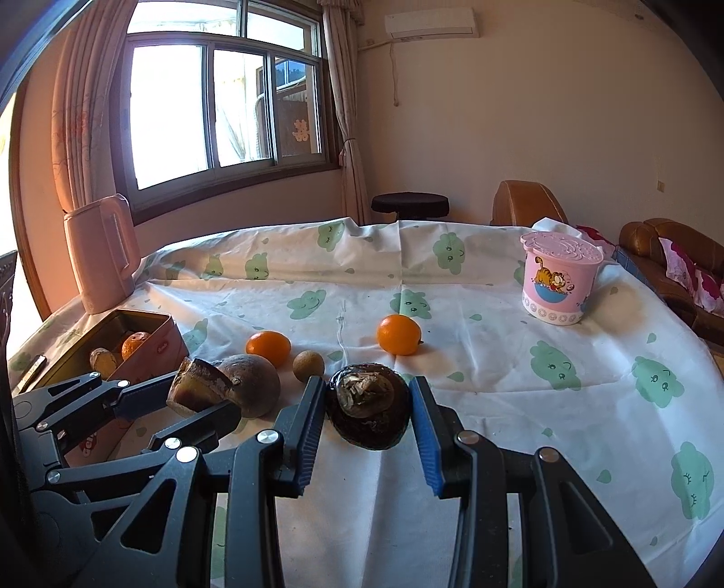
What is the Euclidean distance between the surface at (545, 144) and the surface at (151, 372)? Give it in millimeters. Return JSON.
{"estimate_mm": 2575}
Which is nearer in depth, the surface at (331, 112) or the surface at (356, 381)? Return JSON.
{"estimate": "surface at (356, 381)"}
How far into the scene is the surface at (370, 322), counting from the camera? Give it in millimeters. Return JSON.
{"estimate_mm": 286}
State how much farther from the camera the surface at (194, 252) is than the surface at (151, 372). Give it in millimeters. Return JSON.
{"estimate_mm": 232}
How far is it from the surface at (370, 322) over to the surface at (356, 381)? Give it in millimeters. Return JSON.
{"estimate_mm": 178}
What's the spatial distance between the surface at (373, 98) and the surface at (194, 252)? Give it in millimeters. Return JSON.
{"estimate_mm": 2438}
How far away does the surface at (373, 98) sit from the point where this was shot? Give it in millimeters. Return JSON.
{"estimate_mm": 1986}
